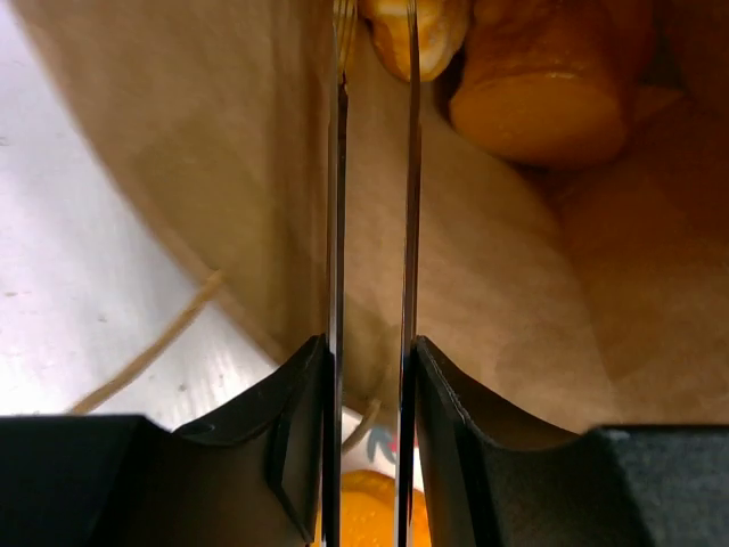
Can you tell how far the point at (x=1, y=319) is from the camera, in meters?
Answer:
I'd say 0.187 meters.
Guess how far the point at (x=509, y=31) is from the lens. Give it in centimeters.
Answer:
Approximately 24.2 centimeters.
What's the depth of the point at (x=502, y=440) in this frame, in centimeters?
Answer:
The depth is 7.2 centimeters.
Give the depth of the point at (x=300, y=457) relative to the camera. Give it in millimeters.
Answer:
Roughly 97 millimeters from the viewpoint.
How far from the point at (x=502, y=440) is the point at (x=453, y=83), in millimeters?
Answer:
Roughly 261 millimeters in a straight line.
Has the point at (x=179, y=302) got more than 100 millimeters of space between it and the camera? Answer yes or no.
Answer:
Yes.
